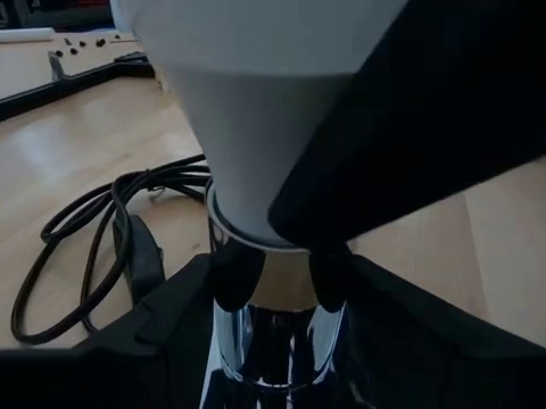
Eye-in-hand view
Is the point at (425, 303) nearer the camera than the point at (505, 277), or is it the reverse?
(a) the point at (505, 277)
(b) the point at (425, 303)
(b) the point at (425, 303)
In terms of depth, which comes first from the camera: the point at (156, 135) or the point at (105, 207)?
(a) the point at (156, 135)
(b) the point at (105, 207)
(b) the point at (105, 207)
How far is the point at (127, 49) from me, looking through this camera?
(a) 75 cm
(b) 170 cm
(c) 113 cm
(a) 75 cm
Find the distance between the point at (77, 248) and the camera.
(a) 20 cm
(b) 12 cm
(a) 20 cm
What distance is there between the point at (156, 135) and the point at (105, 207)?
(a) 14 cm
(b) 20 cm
(a) 14 cm
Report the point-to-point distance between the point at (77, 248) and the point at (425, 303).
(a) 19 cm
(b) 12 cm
(a) 19 cm
